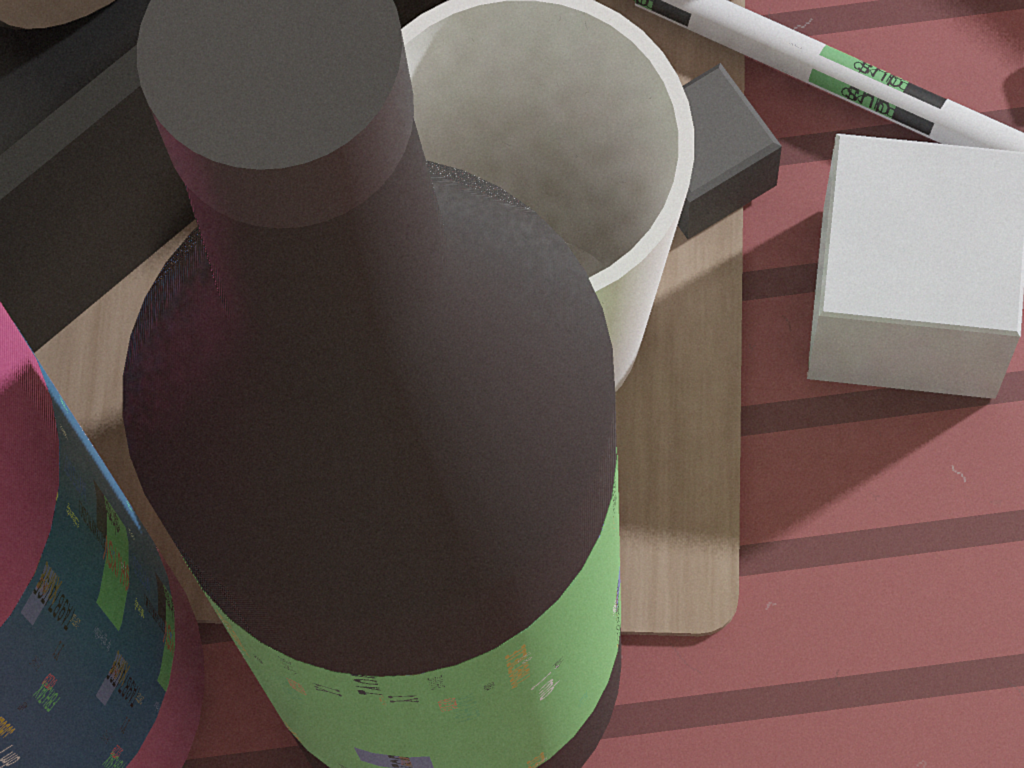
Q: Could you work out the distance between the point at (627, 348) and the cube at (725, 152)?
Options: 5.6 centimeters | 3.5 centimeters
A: 5.6 centimeters
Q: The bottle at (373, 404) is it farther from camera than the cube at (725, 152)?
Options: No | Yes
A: No
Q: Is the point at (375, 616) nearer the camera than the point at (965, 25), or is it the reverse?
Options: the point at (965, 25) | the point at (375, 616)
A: the point at (375, 616)
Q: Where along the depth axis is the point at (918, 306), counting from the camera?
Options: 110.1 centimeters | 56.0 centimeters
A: 56.0 centimeters
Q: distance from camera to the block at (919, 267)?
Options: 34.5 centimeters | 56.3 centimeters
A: 56.3 centimeters
